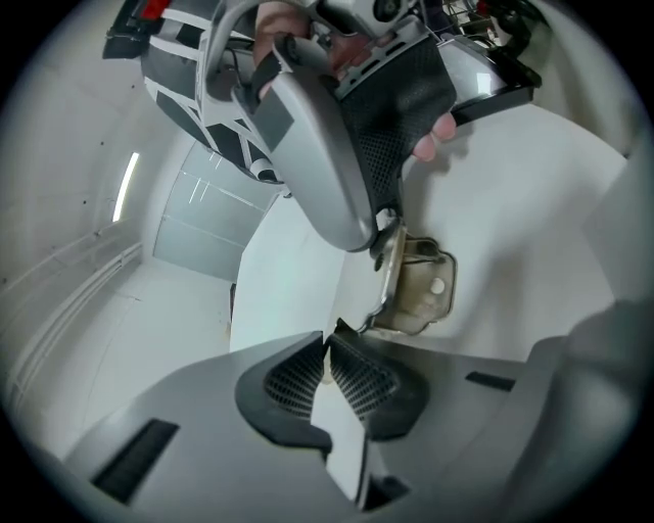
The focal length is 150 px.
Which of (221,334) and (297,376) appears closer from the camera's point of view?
(297,376)

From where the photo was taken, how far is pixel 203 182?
2859 millimetres

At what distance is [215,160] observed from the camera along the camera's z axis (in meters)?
2.79

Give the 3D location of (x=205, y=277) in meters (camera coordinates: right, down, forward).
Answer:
(-3.483, 0.531, 3.801)

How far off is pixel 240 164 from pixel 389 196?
0.853ft

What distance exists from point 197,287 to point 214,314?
3.379 ft

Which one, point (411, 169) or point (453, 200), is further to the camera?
point (411, 169)

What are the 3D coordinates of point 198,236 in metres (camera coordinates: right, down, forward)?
(-3.251, -0.579, 3.268)

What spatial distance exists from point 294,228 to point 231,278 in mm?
4697

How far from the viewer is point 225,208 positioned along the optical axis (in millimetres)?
3333

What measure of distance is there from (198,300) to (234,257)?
1470mm

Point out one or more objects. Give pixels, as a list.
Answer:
- metal clip [415,286]

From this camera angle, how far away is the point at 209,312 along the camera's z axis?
111.33 inches

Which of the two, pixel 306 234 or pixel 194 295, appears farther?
pixel 194 295

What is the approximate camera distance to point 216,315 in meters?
2.86

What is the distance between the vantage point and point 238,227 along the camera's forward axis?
3.65m

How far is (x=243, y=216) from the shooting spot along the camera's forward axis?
3594 mm

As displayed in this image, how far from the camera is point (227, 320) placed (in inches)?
114.82
